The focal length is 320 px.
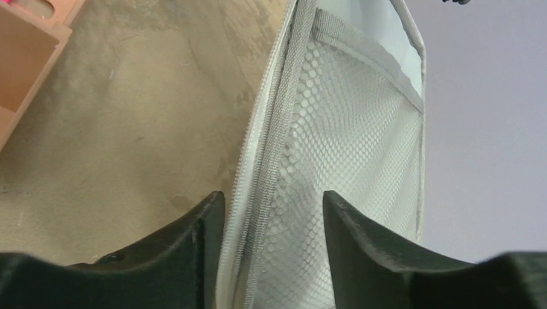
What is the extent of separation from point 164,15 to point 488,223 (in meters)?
0.541

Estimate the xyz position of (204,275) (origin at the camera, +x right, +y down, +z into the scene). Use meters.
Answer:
(-0.025, 0.043, 0.113)

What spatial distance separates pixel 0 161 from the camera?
184mm

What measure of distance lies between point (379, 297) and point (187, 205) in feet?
0.699

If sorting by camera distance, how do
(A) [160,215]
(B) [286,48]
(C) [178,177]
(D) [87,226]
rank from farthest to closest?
(C) [178,177] > (A) [160,215] > (D) [87,226] > (B) [286,48]

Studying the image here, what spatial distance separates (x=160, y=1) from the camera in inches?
12.03

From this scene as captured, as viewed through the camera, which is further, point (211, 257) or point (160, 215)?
point (160, 215)

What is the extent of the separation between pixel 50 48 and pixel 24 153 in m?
0.085

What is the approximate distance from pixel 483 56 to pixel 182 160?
0.404m

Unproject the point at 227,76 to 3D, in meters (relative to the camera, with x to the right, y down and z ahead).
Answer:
(-0.049, -0.082, 0.344)

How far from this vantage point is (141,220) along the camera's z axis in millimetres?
233

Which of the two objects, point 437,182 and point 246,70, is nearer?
point 246,70

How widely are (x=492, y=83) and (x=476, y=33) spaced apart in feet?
0.227

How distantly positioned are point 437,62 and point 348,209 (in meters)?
0.416

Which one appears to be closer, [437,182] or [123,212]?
[123,212]

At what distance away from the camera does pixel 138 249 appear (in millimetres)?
81

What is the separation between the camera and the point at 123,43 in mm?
264

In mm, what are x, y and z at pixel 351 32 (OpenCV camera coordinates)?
(40, -63, 168)

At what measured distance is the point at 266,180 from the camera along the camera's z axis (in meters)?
0.124

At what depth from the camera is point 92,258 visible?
203mm

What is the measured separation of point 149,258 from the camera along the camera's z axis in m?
0.072

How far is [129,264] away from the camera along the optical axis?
0.067 m

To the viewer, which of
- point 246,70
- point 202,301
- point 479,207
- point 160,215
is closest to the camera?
point 202,301
